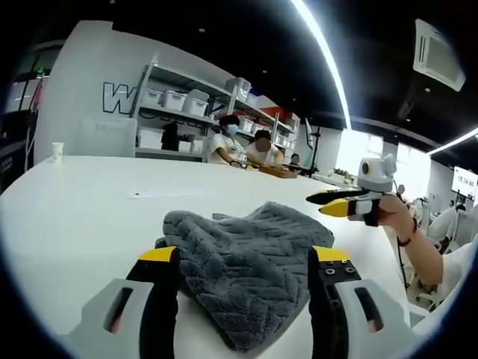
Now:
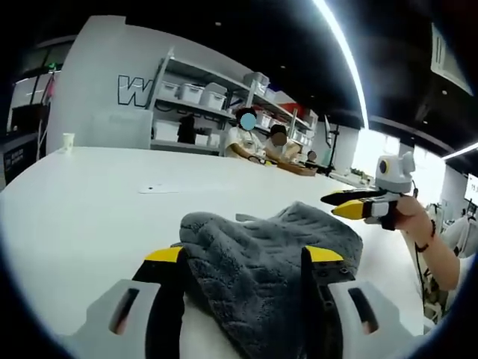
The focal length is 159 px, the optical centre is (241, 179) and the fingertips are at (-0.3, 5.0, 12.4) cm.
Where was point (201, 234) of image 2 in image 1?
[180, 227]
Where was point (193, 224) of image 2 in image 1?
[173, 219]
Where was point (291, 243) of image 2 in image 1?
[260, 236]
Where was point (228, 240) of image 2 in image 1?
[203, 232]
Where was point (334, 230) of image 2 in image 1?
[303, 225]
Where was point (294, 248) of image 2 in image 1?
[262, 240]
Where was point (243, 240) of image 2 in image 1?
[216, 233]
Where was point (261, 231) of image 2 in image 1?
[233, 227]
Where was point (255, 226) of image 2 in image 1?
[229, 223]
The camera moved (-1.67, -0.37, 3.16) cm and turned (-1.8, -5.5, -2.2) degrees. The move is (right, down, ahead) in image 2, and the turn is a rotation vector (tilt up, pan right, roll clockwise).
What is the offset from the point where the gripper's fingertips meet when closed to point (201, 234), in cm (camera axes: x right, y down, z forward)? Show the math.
Same point in image 1: (180, 227)
Lens distortion: too large to triangulate
Depth ≈ 12.8 cm
Right of the camera ≈ -3.4 cm
Down from the camera ≈ 4.8 cm
From the fingertips = (right, down, depth) − fingertips = (-3.4, 4.8, 12.8) − (-0.3, 5.0, 12.4) = (-3.1, -0.2, 0.4) cm
Between the fingers? maybe
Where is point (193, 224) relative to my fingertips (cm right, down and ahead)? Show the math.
Same point in image 1: (173, 219)
Lens distortion: too large to triangulate
Depth ≈ 13.6 cm
Right of the camera ≈ -4.5 cm
Down from the camera ≈ 4.1 cm
From the fingertips = (right, down, depth) − fingertips = (-4.5, 4.1, 13.6) − (-0.3, 5.0, 12.4) = (-4.2, -0.9, 1.2) cm
Between the fingers? maybe
